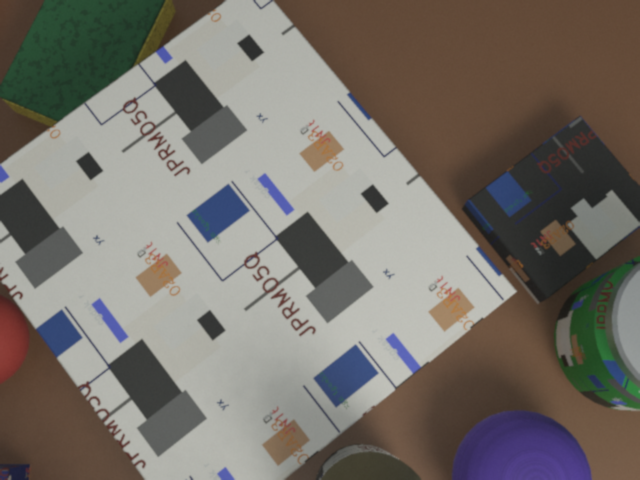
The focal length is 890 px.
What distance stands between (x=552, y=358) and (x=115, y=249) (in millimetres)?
264

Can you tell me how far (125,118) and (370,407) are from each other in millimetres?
201

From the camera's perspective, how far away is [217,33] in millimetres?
488

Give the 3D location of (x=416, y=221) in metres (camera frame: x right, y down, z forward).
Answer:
(0.051, -0.010, 0.467)

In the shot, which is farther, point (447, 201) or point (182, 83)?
point (447, 201)

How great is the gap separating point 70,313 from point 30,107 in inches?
5.72

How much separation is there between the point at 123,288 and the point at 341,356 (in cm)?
11.8

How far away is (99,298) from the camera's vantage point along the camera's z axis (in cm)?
46.0

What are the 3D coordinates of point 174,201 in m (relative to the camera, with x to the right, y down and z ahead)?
(-0.077, -0.020, 0.470)

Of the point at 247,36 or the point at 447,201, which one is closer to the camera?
the point at 247,36

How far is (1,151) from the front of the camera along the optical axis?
22.01 inches

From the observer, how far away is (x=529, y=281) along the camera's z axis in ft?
1.719

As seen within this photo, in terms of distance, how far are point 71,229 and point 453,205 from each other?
0.755ft

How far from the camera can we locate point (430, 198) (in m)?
0.470

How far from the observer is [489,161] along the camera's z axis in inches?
21.92

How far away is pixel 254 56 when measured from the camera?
0.485 metres

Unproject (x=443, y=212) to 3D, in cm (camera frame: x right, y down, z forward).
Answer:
(6.5, -1.4, 46.8)

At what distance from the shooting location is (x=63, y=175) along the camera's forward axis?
473 mm

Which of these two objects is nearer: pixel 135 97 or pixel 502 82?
pixel 135 97

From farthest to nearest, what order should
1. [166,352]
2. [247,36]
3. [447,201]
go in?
1. [447,201]
2. [247,36]
3. [166,352]

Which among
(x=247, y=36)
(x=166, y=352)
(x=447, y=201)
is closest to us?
(x=166, y=352)

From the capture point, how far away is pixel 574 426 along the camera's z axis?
1.725 ft

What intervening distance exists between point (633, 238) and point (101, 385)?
1.074 ft
